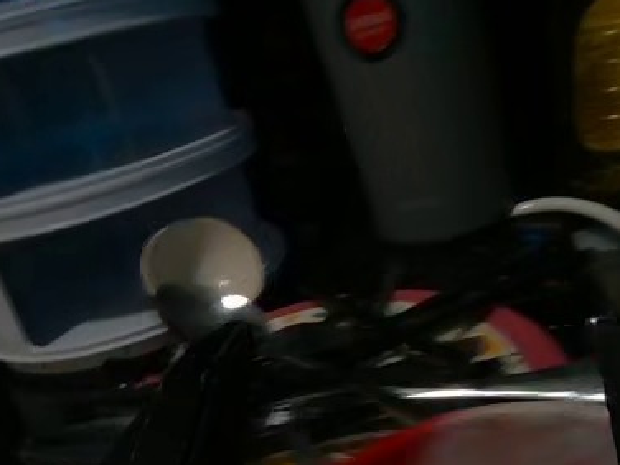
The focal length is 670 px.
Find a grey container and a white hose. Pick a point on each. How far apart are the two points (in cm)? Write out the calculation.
Grey container: at (416, 98), depth ≈ 44.4 cm
White hose: at (610, 218), depth ≈ 46.7 cm
Gap across the image ≈ 15.8 cm
Depth gap = 46.7 - 44.4 = 2.3 cm
Distance = √(gap across the image² + depth gap²) = √(15.8² + 2.3²) = 16.0 cm
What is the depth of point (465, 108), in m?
0.453
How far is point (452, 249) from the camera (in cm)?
48.2
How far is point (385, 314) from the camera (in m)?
0.352
